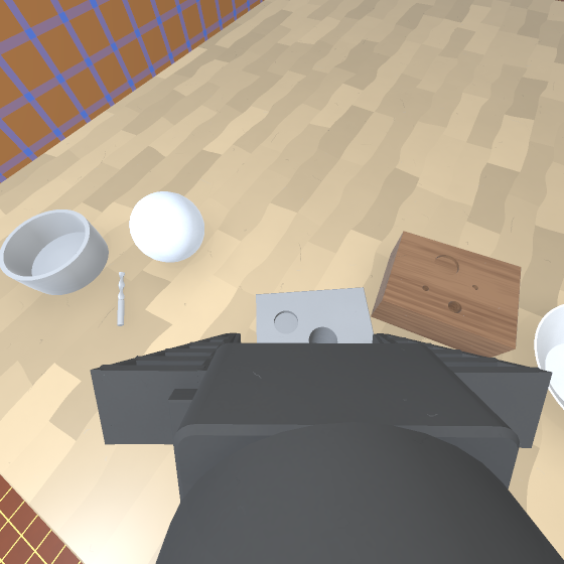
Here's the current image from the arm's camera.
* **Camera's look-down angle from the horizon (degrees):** 62 deg
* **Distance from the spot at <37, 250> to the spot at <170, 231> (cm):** 17 cm
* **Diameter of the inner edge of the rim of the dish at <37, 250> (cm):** 7 cm
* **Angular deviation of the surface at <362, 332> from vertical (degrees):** 90 deg
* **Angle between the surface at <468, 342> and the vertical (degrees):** 0 deg
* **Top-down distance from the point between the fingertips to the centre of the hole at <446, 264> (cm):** 15 cm
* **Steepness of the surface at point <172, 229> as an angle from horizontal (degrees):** 49 deg
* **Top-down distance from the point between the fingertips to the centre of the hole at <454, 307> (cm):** 13 cm
